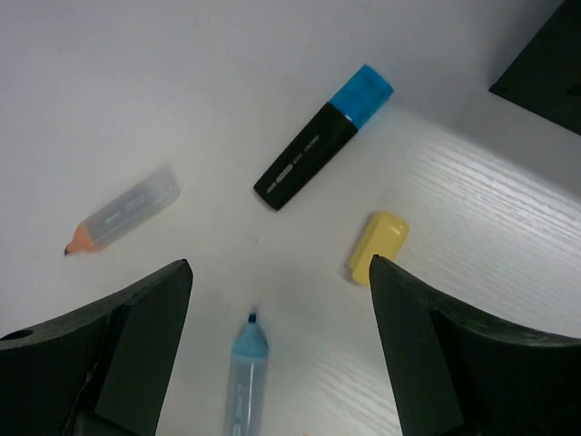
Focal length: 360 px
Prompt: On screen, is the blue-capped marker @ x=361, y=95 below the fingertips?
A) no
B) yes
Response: A) no

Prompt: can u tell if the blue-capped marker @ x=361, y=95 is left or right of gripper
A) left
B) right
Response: B) right

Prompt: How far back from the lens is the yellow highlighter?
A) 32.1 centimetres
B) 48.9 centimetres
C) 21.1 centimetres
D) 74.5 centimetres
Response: C) 21.1 centimetres

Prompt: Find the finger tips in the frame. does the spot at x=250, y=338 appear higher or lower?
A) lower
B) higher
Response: A) lower

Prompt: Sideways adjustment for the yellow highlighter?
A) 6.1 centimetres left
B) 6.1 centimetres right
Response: B) 6.1 centimetres right

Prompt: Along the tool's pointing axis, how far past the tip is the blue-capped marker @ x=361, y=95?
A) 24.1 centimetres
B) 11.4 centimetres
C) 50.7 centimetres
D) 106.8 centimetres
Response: B) 11.4 centimetres

